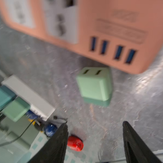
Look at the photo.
I wonder which is closer to the gripper fingertips, the orange strip at (107, 28) or the green adapter at (95, 86).
Options: the green adapter | the orange strip
Answer: the green adapter
